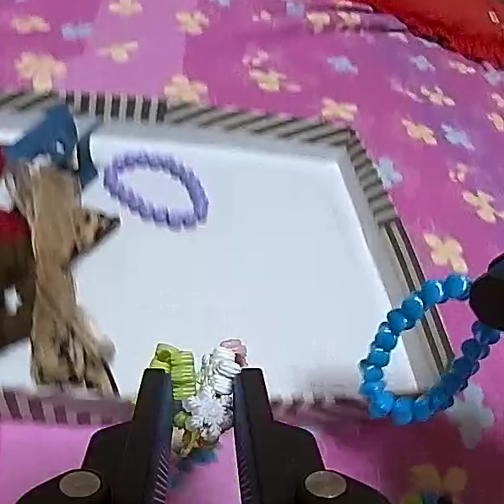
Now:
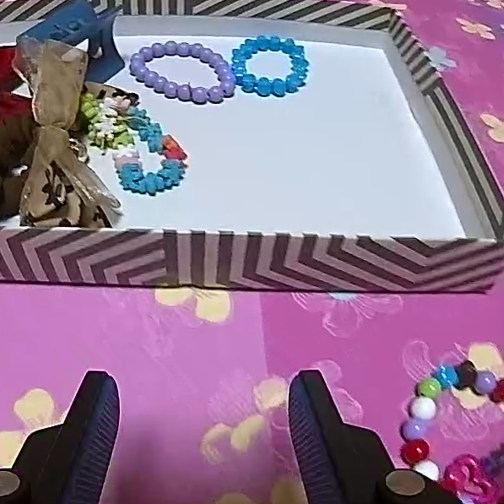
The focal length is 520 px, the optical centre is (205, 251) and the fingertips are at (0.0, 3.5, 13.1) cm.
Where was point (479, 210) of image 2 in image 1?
[427, 355]
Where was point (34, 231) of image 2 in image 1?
[49, 389]
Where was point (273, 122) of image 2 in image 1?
[241, 248]
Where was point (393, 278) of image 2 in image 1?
[344, 432]
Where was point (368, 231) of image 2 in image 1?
[323, 390]
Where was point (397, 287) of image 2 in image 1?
[347, 438]
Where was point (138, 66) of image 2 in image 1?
[112, 178]
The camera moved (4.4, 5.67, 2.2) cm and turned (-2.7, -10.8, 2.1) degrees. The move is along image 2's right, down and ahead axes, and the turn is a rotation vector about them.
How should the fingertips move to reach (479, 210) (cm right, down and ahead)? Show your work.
In image 1: (427, 355)
Lens distortion: too large to triangulate
Depth by eye ~ 22.6 cm
Right of the camera ~ 13.2 cm
Down from the camera ~ -2.0 cm
Offset = (right, down, depth) - fingertips = (13.2, -2.0, 22.6) - (0.0, 3.5, 13.1) = (13.2, -5.5, 9.5) cm
Between the fingers? no
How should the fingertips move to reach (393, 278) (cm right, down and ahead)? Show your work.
In image 1: (344, 432)
Lens distortion: too large to triangulate
Depth by eye ~ 20.7 cm
Right of the camera ~ 7.8 cm
Down from the camera ~ 1.1 cm
Offset = (right, down, depth) - fingertips = (7.8, 1.1, 20.7) - (0.0, 3.5, 13.1) = (7.8, -2.4, 7.6) cm
Between the fingers? no
